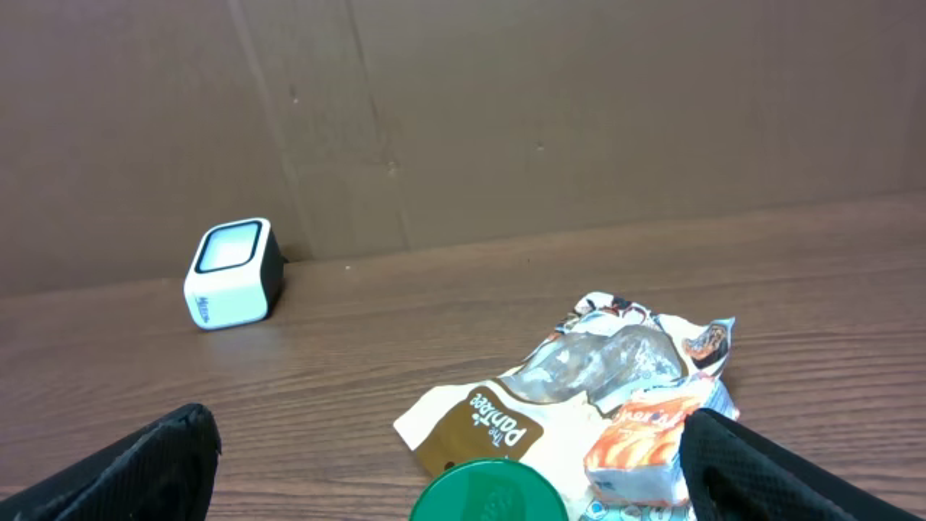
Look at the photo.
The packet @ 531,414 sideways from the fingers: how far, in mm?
Around 45 mm right.
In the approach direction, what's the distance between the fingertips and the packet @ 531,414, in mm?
156 mm forward.
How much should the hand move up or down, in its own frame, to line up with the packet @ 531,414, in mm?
Go 141 mm down.
